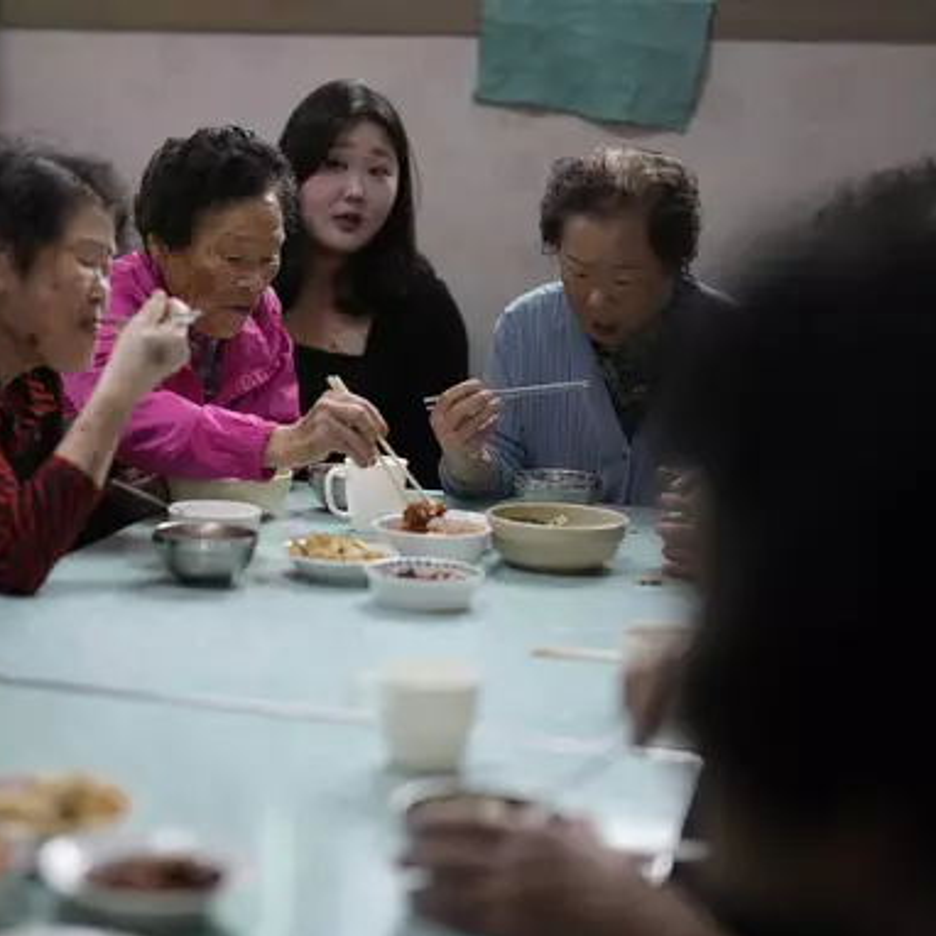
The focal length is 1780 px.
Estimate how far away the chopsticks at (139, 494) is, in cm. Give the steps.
Edge pixels: (110, 479), (170, 508)
Physical span ≈ 11.5 cm
Apparent span = √((170 - 110)² + (508 - 479)²) = 67 px
Distance = focal length × physical span / apparent span = 1780 × 11.5 / 67 = 305.5 cm
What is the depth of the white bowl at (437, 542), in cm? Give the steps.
Edge pixels: (375, 525), (490, 539)
Physical span ≈ 17.6 cm
Apparent span = √((490 - 375)² + (539 - 525)²) = 116 px
Distance = focal length × physical span / apparent span = 1780 × 17.6 / 116 = 270.1 cm
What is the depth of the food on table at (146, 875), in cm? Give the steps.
Edge pixels: (87, 872), (222, 872)
Physical span ≈ 10.2 cm
Apparent span = 222 - 87 = 135 px
Distance = focal length × physical span / apparent span = 1780 × 10.2 / 135 = 134.5 cm
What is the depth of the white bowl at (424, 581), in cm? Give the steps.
Edge pixels: (367, 577), (480, 582)
Physical span ≈ 15.3 cm
Apparent span = √((480 - 367)² + (582 - 577)²) = 113 px
Distance = focal length × physical span / apparent span = 1780 × 15.3 / 113 = 241.0 cm
